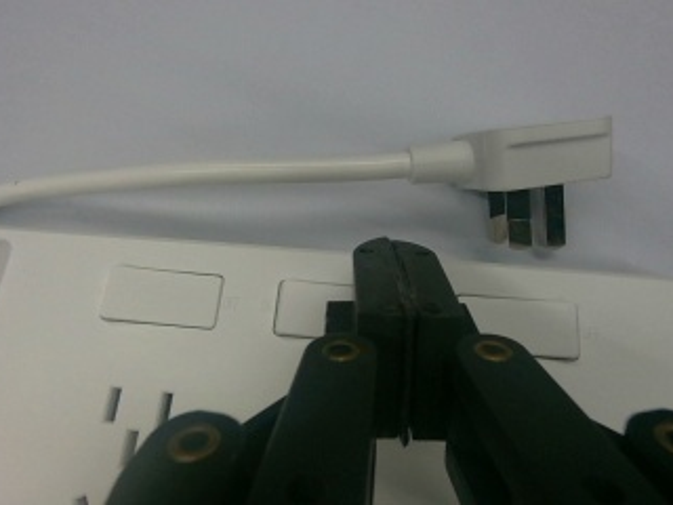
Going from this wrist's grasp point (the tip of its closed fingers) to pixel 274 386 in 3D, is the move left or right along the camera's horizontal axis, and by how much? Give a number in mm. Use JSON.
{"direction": "left", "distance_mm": 27}

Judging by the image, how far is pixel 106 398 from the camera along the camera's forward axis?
0.362 feet

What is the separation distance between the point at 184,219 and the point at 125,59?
0.236ft

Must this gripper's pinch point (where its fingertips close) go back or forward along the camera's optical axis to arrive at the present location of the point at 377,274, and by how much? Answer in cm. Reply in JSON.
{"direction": "back", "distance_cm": 2.3}

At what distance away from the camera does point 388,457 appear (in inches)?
3.68

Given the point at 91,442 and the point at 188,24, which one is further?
the point at 188,24

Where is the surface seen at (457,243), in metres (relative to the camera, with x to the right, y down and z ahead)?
(0.038, -0.003, 0.144)

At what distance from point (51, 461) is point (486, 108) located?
0.163 m

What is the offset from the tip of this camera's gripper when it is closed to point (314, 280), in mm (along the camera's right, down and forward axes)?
(-18, 1, 4)

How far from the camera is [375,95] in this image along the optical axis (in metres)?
0.163

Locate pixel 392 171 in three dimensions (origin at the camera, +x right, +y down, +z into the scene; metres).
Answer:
(0.016, -0.022, 0.126)

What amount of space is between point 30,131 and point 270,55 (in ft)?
0.295

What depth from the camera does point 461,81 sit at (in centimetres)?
16.2

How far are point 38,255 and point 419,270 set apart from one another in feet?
0.330

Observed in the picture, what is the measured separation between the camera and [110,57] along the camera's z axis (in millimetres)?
174

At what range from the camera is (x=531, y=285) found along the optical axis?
4.46 inches

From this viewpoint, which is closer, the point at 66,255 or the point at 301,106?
the point at 66,255

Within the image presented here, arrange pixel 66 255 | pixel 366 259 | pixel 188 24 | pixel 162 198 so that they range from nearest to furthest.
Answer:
pixel 366 259 → pixel 66 255 → pixel 162 198 → pixel 188 24

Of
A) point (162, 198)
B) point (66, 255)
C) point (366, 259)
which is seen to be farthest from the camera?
point (162, 198)

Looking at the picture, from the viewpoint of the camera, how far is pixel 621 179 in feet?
0.482

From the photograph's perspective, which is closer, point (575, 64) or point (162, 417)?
point (162, 417)

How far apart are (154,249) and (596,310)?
0.114 metres

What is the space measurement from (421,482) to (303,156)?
0.348 feet

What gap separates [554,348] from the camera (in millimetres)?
107

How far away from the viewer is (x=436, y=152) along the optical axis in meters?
0.124

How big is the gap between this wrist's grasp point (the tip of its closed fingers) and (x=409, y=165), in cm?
3.4

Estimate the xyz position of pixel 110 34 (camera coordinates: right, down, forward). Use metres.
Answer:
(-0.087, -0.084, 0.178)
